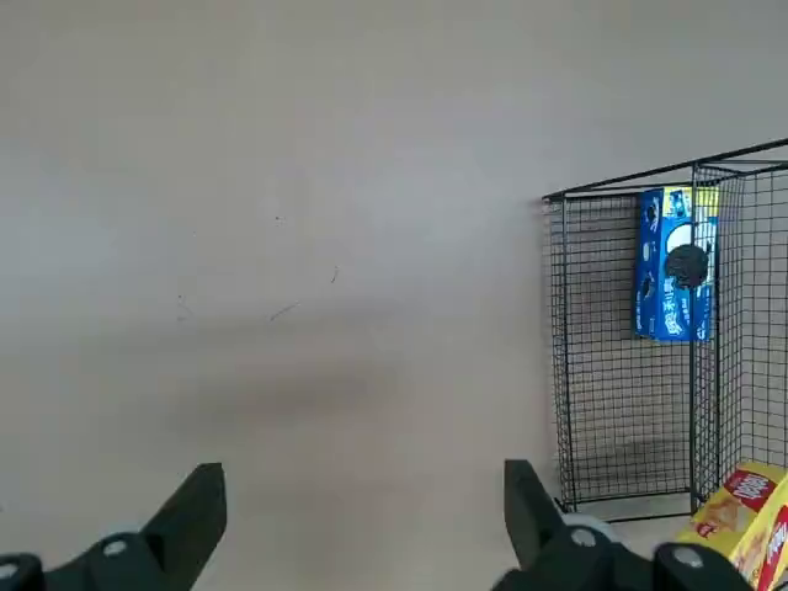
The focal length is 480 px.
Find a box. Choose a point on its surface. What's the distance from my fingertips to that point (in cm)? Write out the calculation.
Where the fingertips would meet: pixel (369, 464), depth ≈ 15.6 cm
Box: pixel (674, 265), depth ≈ 52.8 cm
Forward = object depth - fingertip depth = 52.8 - 15.6 = 37.2 cm
Right of the fingertips ≈ 31.9 cm
Down from the fingertips ≈ -9.1 cm
Distance = sqrt(forward^2 + right^2 + down^2) = sqrt(37.2^2 + 31.9^2 + (-9.1)^2) = 49.8 cm
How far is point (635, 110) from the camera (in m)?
0.571
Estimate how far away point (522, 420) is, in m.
0.609
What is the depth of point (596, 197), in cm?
57.8
